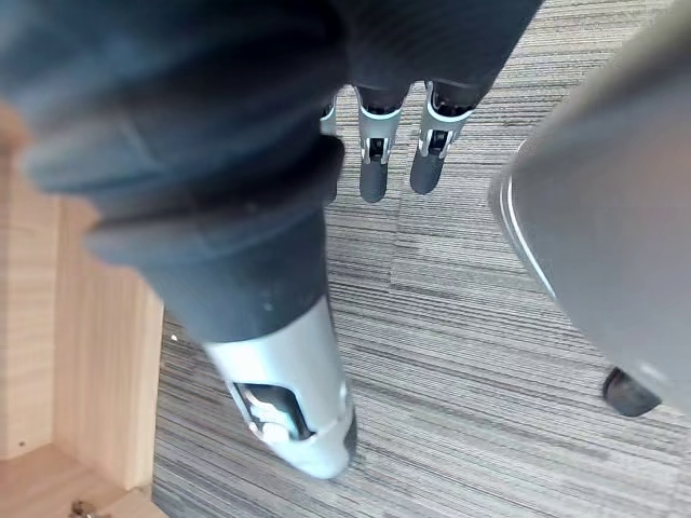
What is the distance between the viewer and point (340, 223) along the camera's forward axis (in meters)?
0.63

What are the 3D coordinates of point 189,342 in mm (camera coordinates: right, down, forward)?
(-362, 178, 805)

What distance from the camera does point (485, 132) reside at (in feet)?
1.71

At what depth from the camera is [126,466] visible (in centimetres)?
82.9

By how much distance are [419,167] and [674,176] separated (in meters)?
0.10

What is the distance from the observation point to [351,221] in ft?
2.03

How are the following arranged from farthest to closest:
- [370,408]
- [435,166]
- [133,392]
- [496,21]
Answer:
[133,392], [370,408], [435,166], [496,21]

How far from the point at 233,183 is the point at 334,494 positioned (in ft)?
2.51

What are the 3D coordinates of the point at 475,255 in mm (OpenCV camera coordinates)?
(228, -25, 534)

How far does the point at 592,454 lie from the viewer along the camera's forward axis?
0.48 metres

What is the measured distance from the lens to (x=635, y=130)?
0.291 feet

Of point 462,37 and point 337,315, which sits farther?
point 337,315

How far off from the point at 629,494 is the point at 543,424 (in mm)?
143

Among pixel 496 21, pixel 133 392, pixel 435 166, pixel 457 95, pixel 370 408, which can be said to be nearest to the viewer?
pixel 496 21

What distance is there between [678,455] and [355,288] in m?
0.52

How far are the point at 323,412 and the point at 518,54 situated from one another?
2.074ft

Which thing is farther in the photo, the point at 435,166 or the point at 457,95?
the point at 435,166

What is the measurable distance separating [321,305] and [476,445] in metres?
0.60

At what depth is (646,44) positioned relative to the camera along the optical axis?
0.285 ft

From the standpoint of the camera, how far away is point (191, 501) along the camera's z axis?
2.723 feet

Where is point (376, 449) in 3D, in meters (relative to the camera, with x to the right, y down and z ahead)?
(0.075, 0.339, 0.617)

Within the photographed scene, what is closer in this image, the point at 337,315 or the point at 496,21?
the point at 496,21

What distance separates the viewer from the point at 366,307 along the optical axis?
2.013 feet
